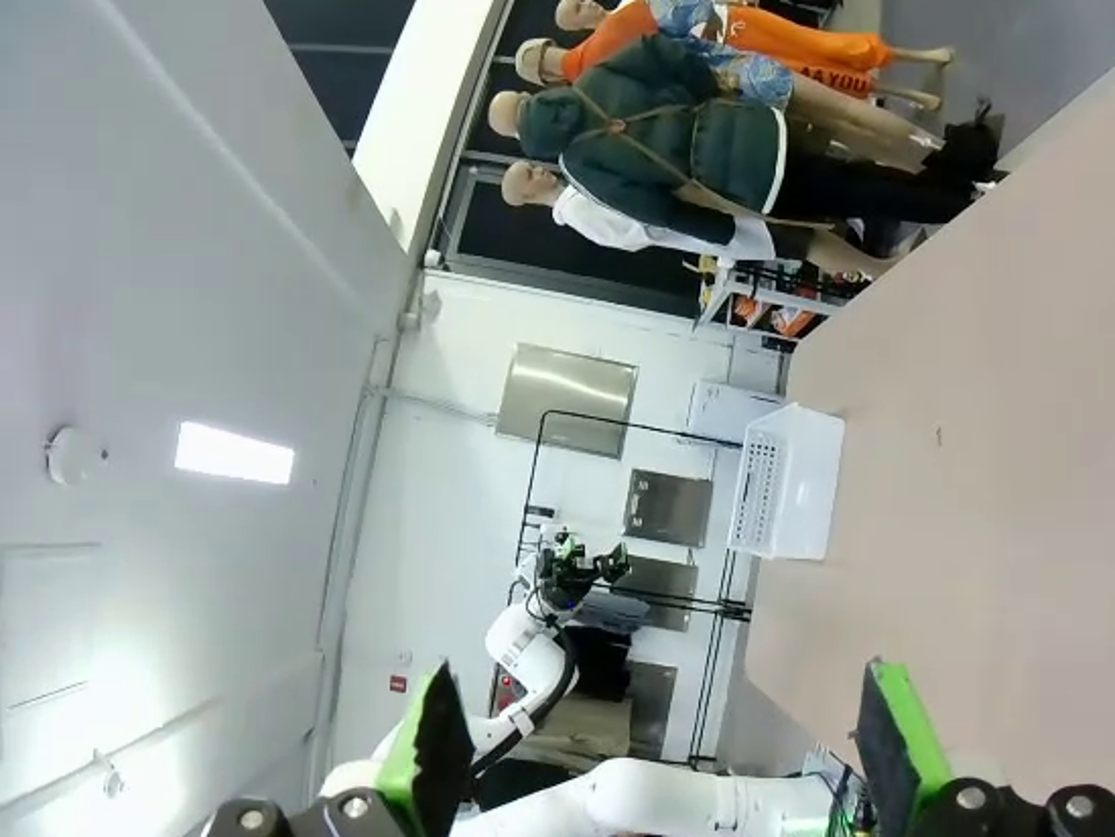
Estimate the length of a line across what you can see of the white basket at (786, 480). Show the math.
Physical size ≈ 19.6 cm
Opposite edges: (775, 556), (798, 406)
Size in pixels = √((798 - 775)² + (556 - 406)²) = 152 px
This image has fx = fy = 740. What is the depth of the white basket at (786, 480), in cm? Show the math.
Distance = focal length × physical size / size in pixels = 740 × 19.6 / 152 = 95.4 cm
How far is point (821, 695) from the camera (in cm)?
86.4
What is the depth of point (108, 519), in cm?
173.2
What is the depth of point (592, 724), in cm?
394.0
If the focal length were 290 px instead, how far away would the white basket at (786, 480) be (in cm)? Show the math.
Distance = focal length × physical size / size in pixels = 290 × 19.6 / 152 = 37.4 cm
